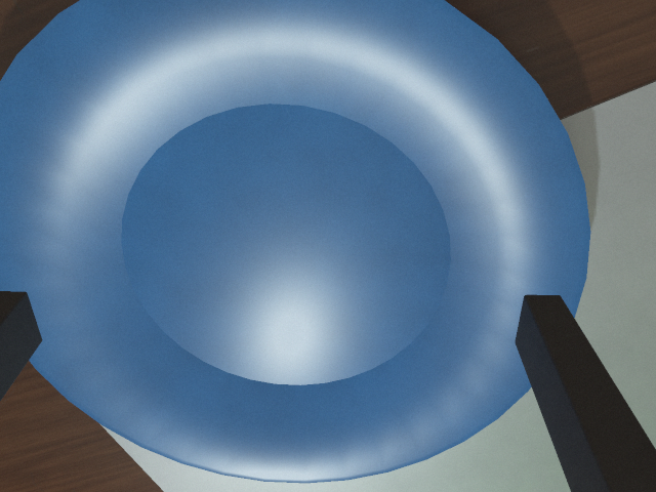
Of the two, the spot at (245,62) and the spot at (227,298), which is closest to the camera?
the spot at (245,62)
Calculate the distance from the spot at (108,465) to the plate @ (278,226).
approx. 6.7in
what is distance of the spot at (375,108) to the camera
approx. 7.7in
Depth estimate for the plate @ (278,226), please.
approx. 8.8in
